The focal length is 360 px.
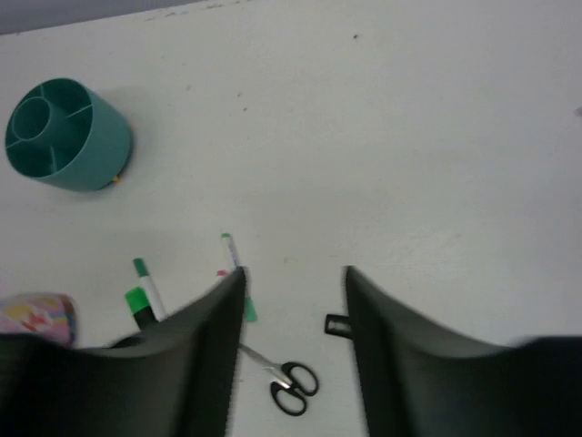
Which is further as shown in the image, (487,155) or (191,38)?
(191,38)

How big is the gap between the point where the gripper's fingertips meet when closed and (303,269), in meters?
0.32

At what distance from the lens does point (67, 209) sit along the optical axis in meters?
0.56

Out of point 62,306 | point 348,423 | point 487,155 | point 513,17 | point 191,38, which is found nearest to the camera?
point 348,423

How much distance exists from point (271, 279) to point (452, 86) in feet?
1.15

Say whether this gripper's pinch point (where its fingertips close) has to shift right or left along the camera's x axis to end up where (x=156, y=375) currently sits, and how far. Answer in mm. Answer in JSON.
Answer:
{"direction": "left", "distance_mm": 21}

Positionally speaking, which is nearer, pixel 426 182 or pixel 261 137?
pixel 426 182

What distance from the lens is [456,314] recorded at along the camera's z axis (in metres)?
0.41

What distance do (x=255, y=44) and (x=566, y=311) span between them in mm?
547

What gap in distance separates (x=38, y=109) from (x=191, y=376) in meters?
0.61

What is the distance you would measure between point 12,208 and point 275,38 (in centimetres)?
51.6

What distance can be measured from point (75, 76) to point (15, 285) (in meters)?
0.37

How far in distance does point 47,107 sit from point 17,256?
24.1 cm

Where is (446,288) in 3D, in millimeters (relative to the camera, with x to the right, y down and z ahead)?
(175, 75, 420)

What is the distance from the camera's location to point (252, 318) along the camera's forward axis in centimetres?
45.8

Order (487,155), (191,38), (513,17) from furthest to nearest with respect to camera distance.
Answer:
(191,38)
(513,17)
(487,155)

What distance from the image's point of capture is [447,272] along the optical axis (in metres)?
0.42

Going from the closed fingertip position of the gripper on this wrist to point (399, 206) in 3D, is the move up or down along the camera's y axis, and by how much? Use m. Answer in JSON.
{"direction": "up", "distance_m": 0.040}

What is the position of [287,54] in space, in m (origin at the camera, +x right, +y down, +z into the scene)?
(-0.016, -0.255, 0.535)

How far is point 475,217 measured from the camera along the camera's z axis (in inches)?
16.90

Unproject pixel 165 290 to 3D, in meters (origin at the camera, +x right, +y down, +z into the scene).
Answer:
(-0.186, 0.093, 0.497)

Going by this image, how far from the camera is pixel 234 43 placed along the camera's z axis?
0.56 m

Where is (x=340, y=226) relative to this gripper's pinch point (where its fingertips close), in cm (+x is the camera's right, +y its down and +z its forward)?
(5.6, -1.5, 31.3)

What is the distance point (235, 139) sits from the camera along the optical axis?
1.719 feet

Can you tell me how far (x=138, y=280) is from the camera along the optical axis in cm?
51.0

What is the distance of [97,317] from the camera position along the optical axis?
512mm

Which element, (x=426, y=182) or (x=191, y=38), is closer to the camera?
(x=426, y=182)
